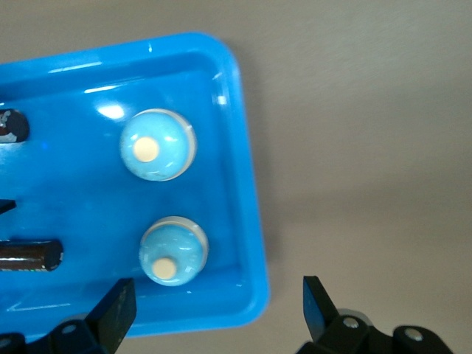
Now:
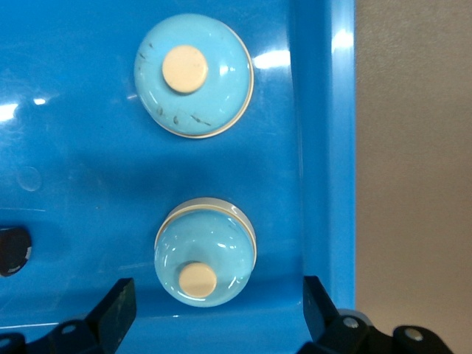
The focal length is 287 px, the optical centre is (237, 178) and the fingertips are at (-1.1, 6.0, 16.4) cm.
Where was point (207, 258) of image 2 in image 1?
[171, 255]
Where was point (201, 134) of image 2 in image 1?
[162, 179]
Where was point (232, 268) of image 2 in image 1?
[188, 260]
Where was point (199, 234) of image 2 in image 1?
[166, 240]
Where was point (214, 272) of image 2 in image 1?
[176, 264]
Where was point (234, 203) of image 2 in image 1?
[190, 218]
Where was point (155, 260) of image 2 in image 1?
[140, 257]
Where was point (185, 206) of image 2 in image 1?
[158, 223]
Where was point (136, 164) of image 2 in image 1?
[126, 197]
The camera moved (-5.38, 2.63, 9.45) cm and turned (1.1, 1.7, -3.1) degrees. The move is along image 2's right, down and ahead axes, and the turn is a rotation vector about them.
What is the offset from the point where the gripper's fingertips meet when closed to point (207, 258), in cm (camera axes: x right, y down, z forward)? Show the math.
Same point in image 1: (171, 255)
Lens distortion: small
Without the rotation = (171, 255) rotated by (-1.1, -1.7, 3.1) degrees = (157, 258)
Shift in x = 157 - 207 = -50 px
Pixels from centre = 157 - 237 = -80 px
Depth = (focal length * move right - pixels from centre * move ahead) / shift = (287 * (-5.38) - (-80) * 9.45) / (-50) = (-1544.06 - (-756)) / (-50) = -788.06 / (-50) = 15.8 cm
Right of the camera = (x - centre x) * depth / focal length = (207 - 237) * 15.8 / 287 = -1.7 cm
Down from the camera = (y - centre y) * depth / focal length = (258 - 178) * 15.8 / 287 = 4.4 cm
Offset = (right, down, depth) - fingertips = (-1.7, 4.4, 15.8) - (-1.1, 6.0, 16.4) = (-0.6, -1.6, -0.6) cm
If I closed now, would that point be between the fingertips? maybe
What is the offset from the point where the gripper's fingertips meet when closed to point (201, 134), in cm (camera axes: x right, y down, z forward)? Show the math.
Same point in image 1: (162, 179)
Lens distortion: small
Without the rotation = (162, 179) rotated by (-1.1, -1.7, 3.1) degrees = (153, 180)
Shift in x = 153 - 201 = -48 px
Pixels from centre = 153 - 237 = -84 px
Depth = (focal length * move right - pixels from centre * move ahead) / shift = (287 * (-5.38) - (-84) * 9.45) / (-48) = (-1544.06 - (-793.8)) / (-48) = -750.26 / (-48) = 15.6 cm
Right of the camera = (x - centre x) * depth / focal length = (201 - 237) * 15.6 / 287 = -2.0 cm
Down from the camera = (y - centre y) * depth / focal length = (134 - 178) * 15.6 / 287 = -2.4 cm
Offset = (right, down, depth) - fingertips = (-2.0, -2.4, 15.6) - (-1.1, 6.0, 16.4) = (-0.9, -8.4, -0.8) cm
If I closed now, would that point be between the fingertips? no
